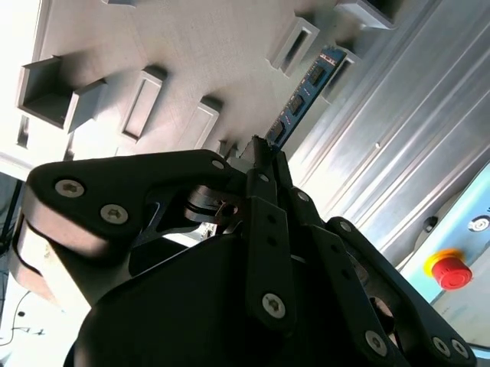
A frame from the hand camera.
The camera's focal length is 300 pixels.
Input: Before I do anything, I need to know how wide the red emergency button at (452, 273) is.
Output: 2.6 centimeters.
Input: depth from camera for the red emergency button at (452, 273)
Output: 25.9 centimeters.
